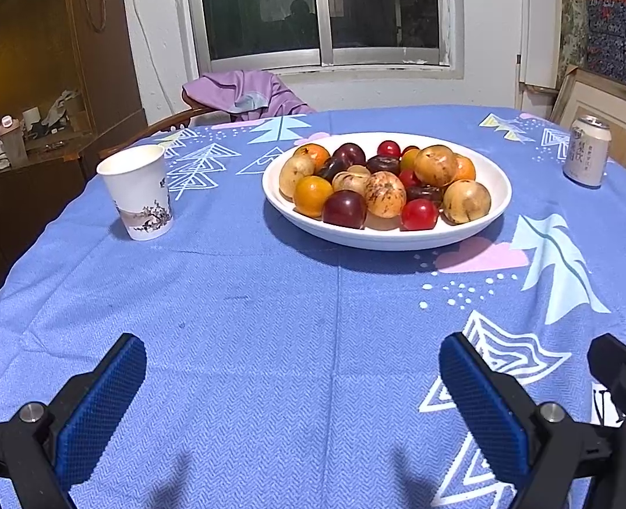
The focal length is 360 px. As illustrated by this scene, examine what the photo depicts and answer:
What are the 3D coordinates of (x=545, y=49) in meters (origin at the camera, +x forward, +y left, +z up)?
(1.170, -1.079, 0.902)

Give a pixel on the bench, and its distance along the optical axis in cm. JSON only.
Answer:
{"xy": [239, 320], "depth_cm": 25.1}

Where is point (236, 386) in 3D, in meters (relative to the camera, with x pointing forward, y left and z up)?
(0.205, 0.046, -0.081)

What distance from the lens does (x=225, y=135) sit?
59.3 centimetres

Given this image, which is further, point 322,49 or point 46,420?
point 322,49

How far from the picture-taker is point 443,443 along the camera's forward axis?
165 millimetres

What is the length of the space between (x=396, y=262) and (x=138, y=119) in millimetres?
1372

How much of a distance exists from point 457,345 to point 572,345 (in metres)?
0.158

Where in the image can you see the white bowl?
(490, 186)

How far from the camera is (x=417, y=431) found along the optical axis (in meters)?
0.174

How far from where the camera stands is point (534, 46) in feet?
3.845

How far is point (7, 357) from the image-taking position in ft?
0.671

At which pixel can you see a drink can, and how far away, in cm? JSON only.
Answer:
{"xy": [587, 151], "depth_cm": 36.4}

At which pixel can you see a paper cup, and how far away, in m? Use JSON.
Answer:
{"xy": [137, 192], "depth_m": 0.311}

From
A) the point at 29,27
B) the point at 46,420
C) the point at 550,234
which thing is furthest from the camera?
the point at 29,27

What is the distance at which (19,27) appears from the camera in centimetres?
91.6

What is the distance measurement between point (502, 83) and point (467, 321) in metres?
1.551

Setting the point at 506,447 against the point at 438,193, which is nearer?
the point at 506,447

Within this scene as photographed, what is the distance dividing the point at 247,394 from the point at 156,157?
9.28 inches

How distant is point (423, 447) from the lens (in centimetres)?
16.5

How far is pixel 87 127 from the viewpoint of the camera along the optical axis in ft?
3.271
